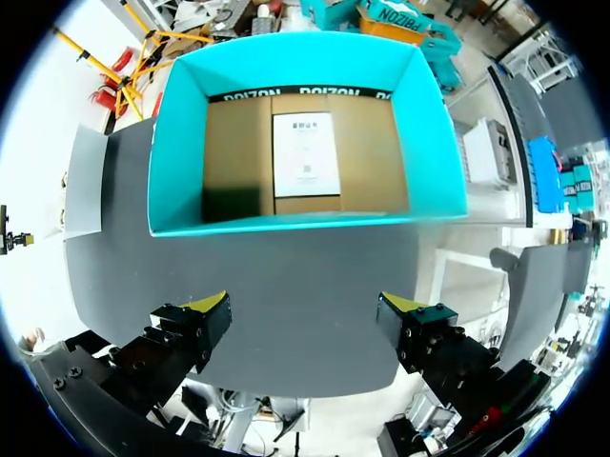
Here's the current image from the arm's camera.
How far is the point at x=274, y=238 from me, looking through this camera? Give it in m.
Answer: 0.350 m.
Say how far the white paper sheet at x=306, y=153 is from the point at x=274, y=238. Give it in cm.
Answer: 16.2 cm.
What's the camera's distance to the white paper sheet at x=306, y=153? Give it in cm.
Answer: 34.5 cm.
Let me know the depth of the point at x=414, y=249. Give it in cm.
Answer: 35.3 cm.
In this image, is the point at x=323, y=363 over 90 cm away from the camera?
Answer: No.
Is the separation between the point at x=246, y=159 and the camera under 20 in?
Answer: Yes.
